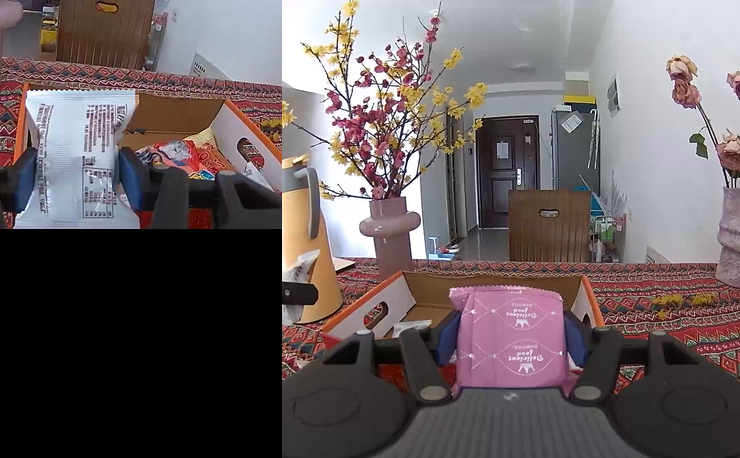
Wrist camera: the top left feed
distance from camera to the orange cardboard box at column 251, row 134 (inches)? It's about 16.9 inches away.
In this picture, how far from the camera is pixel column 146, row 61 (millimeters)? Maybe 2256 millimeters.
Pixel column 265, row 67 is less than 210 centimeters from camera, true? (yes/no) Yes
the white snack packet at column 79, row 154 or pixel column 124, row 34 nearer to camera I'd say the white snack packet at column 79, row 154.
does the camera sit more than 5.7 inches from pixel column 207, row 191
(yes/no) No
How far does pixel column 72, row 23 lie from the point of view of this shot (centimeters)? Close to 114.1 centimeters.
